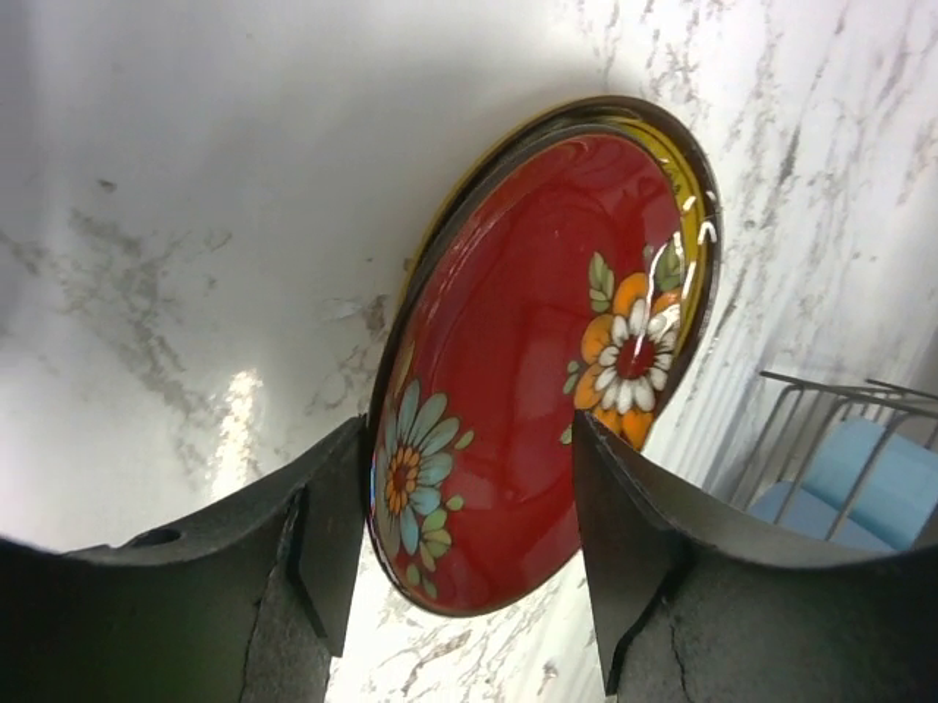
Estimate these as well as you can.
Tell me how far into the scene the glossy red flowered plate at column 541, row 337 sits, measured from the camera. Use inches. Round it. Digits only.
Answer:
8
left or right of the jaws: the glossy red flowered plate
Answer:
right
